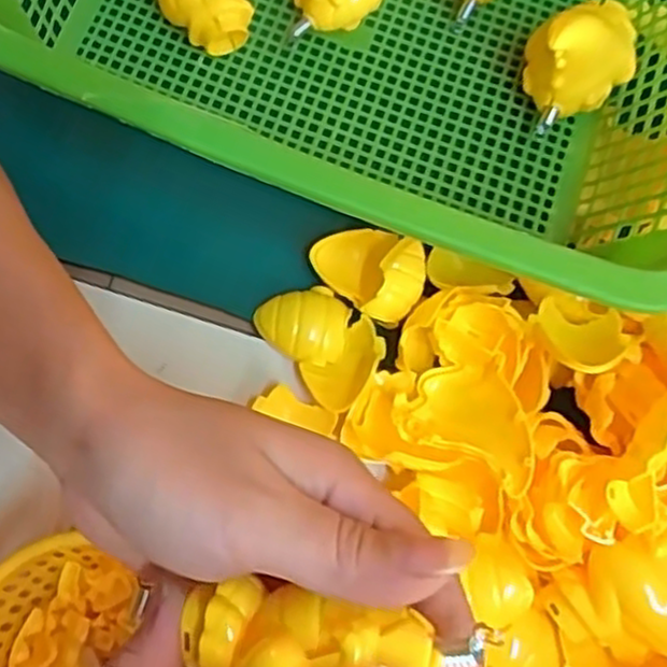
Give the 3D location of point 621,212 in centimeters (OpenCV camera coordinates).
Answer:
(12.7, -6.0, 38.2)

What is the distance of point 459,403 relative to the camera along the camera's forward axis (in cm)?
37.5

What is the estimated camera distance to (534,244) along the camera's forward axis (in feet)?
1.015

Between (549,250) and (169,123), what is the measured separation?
0.154 m

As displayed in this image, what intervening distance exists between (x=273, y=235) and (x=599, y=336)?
15.2 cm

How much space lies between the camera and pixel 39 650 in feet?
0.994

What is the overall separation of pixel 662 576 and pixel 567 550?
0.032 metres

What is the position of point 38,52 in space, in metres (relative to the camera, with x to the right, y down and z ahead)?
(-0.119, -0.114, 0.277)

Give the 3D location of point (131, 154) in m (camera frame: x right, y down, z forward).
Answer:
(-0.101, -0.090, 0.358)

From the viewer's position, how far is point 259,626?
0.213 meters

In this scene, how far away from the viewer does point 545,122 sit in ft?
1.322

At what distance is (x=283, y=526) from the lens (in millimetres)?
207

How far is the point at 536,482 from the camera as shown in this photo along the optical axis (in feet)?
1.127

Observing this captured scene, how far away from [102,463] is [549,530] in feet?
0.666

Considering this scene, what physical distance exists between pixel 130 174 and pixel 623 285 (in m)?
0.219

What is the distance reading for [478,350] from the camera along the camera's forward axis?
368 millimetres

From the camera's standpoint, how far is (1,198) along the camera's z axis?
28.9 centimetres
